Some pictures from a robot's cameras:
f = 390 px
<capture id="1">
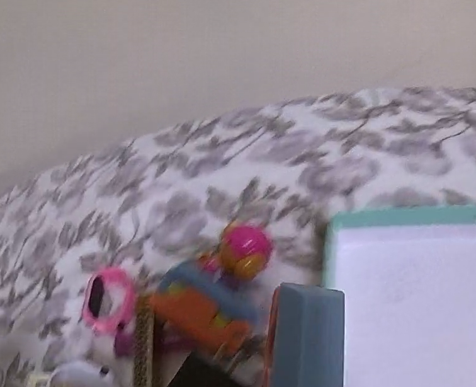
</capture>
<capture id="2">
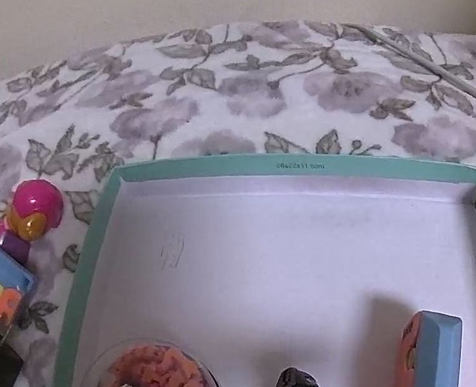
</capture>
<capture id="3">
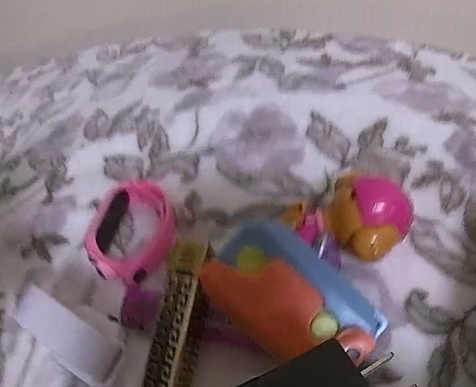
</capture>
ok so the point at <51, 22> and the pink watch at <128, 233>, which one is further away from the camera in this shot the point at <51, 22>
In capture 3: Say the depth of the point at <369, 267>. 17.8cm
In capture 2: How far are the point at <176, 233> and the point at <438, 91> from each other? 24.0cm
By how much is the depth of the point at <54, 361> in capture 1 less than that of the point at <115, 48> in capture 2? 10.4cm
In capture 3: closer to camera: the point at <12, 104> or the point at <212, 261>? the point at <212, 261>
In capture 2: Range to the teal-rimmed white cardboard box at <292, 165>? 22.4cm
